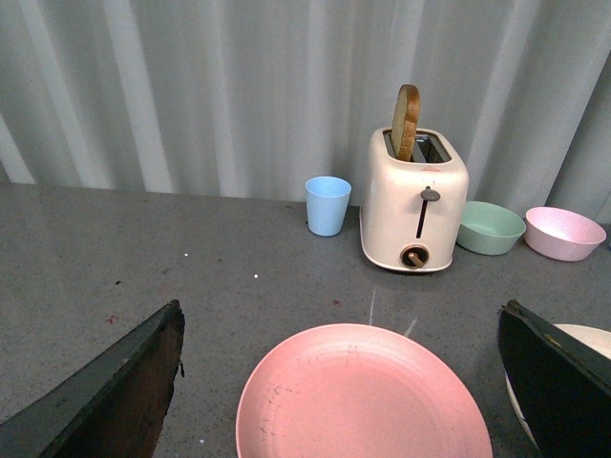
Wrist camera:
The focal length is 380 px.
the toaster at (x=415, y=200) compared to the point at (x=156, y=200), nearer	the toaster at (x=415, y=200)
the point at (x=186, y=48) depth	65.4 cm
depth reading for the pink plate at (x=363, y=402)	39.3 cm
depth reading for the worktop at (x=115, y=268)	56.7 cm
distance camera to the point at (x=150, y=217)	70.7 cm
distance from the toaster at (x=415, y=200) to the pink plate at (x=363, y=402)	25.6 cm
